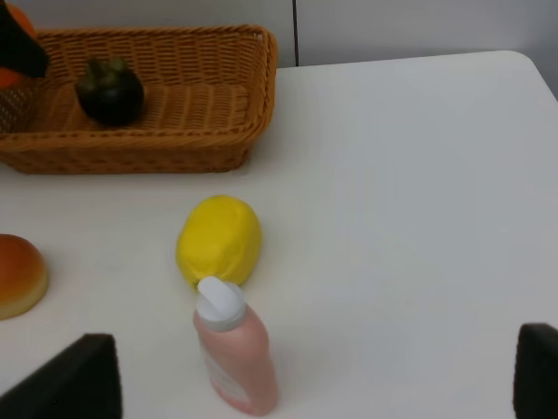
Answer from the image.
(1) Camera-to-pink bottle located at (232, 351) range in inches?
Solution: about 13.1 inches
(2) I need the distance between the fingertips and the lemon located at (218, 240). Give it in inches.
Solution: about 12.7 inches
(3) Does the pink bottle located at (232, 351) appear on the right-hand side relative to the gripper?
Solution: no
